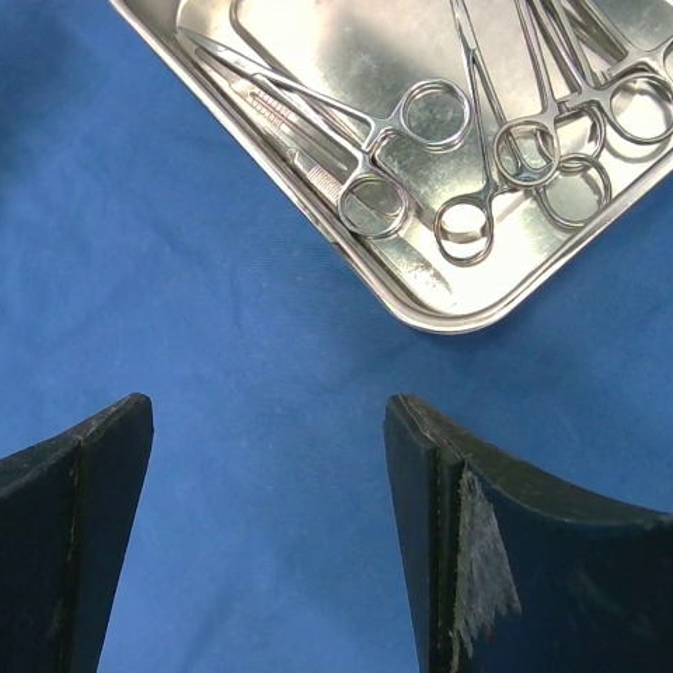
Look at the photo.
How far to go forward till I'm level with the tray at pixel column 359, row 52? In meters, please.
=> 0.174 meters
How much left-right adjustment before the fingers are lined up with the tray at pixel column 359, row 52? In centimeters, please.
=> right: 3.9 centimeters
